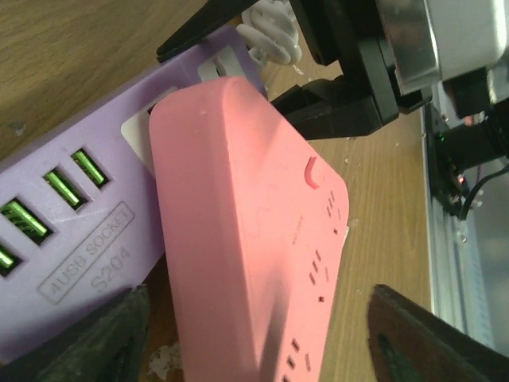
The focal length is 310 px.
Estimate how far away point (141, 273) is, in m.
0.09
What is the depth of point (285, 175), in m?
0.12
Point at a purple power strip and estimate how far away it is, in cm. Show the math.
Pixel: (103, 247)
Edge pixels: (72, 121), (158, 259)
Apparent size = sqrt((158 - 72)**2 + (259 - 121)**2) = 163 px
Physical size ~ 4.8 cm
Depth = focal length * physical size / apparent size = 310 * 4.8 / 163 = 9.1 cm
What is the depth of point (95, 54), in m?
0.15
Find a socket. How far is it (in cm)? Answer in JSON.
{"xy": [255, 242], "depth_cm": 9.2}
